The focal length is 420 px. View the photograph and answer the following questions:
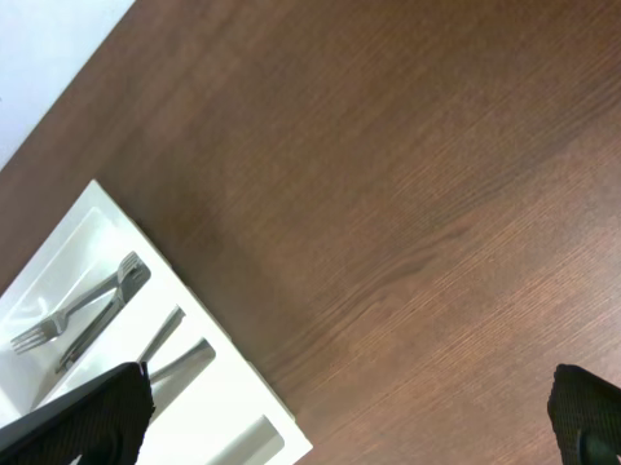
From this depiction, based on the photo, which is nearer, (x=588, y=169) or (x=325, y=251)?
(x=588, y=169)

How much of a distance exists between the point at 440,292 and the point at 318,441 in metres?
0.19

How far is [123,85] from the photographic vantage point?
0.48 m

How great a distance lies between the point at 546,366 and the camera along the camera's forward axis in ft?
1.13

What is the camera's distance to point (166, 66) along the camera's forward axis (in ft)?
1.52

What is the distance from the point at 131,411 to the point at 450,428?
357 millimetres

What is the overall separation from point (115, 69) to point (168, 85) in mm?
73

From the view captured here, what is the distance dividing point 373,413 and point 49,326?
0.39 metres

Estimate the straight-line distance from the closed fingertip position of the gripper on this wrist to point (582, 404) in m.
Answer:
0.05

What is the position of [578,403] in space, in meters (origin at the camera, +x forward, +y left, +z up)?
(0.079, -0.054, -0.034)

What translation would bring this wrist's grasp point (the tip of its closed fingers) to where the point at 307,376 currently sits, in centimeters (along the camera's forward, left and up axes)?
(32.5, 1.0, -10.9)

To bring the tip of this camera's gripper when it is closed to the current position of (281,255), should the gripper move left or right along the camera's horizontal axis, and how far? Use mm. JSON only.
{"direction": "left", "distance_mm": 36}

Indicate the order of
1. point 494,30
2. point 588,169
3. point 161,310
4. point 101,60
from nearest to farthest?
point 588,169
point 494,30
point 161,310
point 101,60

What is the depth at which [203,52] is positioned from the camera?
448mm

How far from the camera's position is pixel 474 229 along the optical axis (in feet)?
1.19

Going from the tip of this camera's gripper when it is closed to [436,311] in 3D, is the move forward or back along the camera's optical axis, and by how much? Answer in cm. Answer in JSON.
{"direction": "forward", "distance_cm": 28.0}

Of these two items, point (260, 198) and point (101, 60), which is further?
point (101, 60)

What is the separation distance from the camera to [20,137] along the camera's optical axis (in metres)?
0.53

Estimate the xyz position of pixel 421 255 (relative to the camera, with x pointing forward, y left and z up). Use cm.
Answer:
(37.8, -10.2, -2.1)

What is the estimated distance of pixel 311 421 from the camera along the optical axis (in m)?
0.42

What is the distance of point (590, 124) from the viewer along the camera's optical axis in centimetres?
32.7

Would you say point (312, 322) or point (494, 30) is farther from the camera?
point (312, 322)

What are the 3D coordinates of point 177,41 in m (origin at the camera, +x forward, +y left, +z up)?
(0.458, 0.140, 0.204)

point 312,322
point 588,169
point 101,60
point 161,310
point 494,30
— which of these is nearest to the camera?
point 588,169

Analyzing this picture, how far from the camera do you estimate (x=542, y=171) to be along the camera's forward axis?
34.1 cm

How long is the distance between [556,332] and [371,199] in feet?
0.65

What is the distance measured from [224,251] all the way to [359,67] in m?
0.23
